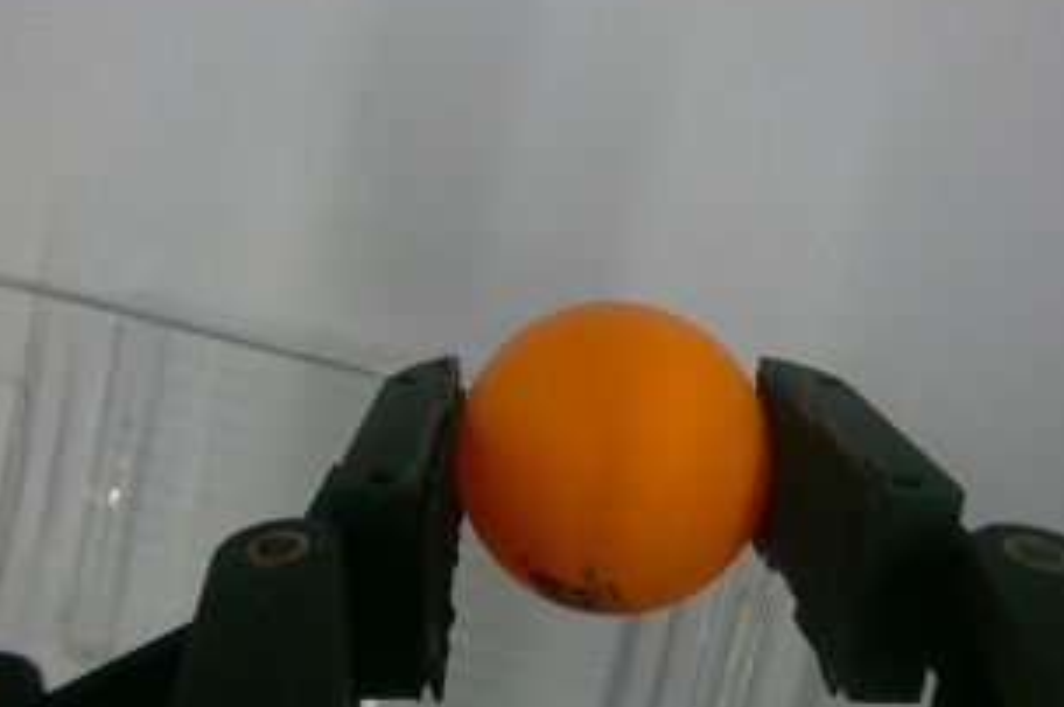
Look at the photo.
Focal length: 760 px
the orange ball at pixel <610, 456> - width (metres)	0.034
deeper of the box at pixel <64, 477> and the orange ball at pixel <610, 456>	box
